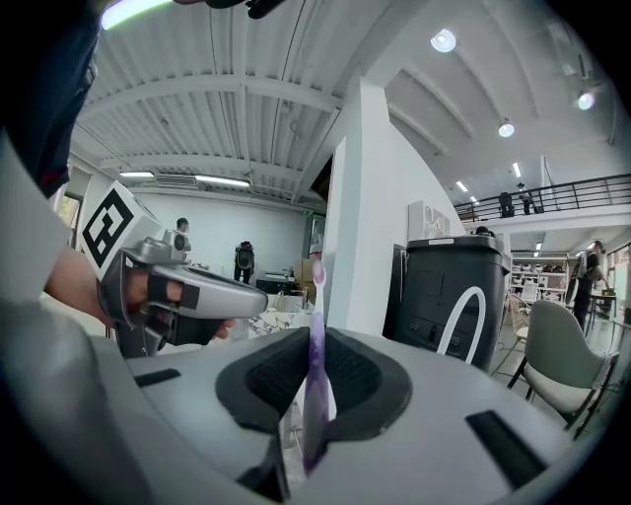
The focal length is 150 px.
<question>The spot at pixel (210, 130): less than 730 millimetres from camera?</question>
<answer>no</answer>
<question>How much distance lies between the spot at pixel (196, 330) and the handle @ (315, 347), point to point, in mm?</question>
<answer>The distance is about 125 millimetres.</answer>
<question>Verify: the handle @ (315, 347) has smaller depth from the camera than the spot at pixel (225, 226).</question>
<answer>yes</answer>
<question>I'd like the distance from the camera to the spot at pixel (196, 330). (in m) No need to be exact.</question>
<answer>Roughly 0.12 metres.</answer>
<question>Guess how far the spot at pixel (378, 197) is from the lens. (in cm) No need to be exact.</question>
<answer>Close to 71 centimetres.</answer>
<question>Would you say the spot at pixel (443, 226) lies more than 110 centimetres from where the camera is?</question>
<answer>yes</answer>
